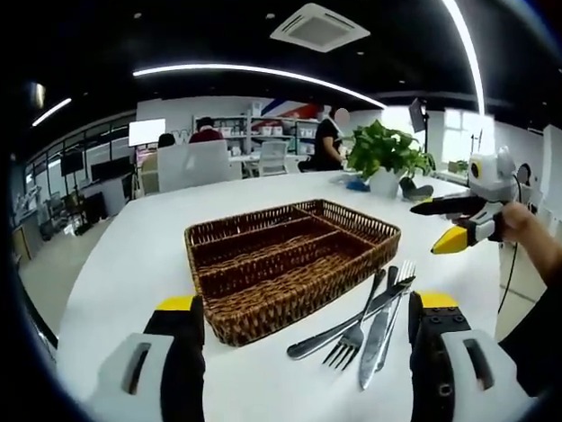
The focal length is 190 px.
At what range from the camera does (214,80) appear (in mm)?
3137

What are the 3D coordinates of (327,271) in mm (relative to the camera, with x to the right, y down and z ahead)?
(72, 95, 282)

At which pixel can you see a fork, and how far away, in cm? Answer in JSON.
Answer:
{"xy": [349, 340], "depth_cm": 16.1}

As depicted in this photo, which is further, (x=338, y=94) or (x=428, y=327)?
(x=338, y=94)

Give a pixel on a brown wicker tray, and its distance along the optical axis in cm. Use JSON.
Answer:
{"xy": [290, 259], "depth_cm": 28.3}

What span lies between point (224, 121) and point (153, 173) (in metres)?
2.841

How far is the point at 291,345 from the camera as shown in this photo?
168 millimetres

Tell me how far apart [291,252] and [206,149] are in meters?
0.952

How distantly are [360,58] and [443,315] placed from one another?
374.3 cm

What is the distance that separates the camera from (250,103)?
13.069 ft

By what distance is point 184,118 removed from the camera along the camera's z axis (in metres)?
3.451

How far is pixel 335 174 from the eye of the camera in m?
1.231

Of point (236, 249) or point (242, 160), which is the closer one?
point (236, 249)

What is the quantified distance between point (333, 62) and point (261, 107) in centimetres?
191.5

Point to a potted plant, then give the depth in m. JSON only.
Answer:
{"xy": [385, 156], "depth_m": 0.611}

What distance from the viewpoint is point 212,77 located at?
2998 millimetres

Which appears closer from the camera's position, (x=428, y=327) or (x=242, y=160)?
(x=428, y=327)

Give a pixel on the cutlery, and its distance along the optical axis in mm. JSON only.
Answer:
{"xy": [371, 309], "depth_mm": 200}

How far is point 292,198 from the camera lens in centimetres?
69.0

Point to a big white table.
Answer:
(129, 264)

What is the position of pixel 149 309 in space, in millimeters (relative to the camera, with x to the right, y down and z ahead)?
(-194, 137, 198)

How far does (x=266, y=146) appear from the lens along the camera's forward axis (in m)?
2.352
